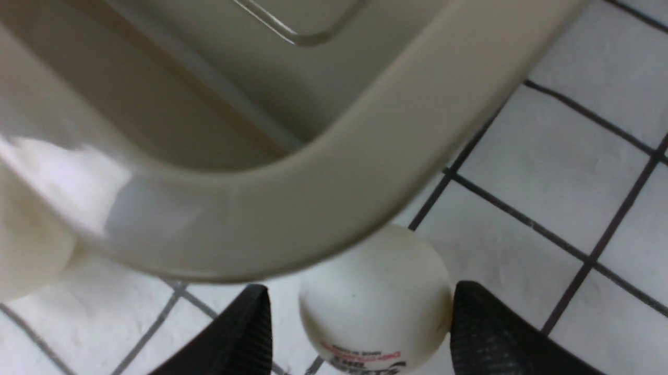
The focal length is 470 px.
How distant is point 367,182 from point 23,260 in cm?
11.5

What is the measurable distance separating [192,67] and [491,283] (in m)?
0.124

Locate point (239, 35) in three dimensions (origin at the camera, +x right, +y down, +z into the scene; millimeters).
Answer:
(-38, -58, 170)

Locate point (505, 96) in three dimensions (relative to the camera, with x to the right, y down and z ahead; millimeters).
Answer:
(22, -14, 66)

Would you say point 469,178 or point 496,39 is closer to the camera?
point 496,39

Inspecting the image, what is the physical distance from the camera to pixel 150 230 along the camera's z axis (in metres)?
0.067

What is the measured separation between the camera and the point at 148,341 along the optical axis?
0.151 metres

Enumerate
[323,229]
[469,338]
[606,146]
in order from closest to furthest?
[323,229] < [469,338] < [606,146]

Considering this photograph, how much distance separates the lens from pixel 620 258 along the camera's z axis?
14.5cm

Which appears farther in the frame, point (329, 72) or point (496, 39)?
point (329, 72)

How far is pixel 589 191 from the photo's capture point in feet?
0.494

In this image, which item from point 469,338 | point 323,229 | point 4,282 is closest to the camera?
point 323,229

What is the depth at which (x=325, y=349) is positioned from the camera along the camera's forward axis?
10.8cm

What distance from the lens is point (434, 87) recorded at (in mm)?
67

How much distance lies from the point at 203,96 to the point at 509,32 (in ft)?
0.396

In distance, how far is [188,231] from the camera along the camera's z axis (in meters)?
0.066

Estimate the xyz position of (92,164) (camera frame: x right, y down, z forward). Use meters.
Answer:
(-0.036, -0.005, 0.069)

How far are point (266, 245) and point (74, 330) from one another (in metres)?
0.124

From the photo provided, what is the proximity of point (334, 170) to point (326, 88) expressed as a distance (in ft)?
0.332

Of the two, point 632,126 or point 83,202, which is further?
point 632,126

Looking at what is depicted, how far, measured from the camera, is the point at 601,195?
150 millimetres

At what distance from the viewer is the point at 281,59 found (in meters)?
0.166

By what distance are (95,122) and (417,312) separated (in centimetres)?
7.4
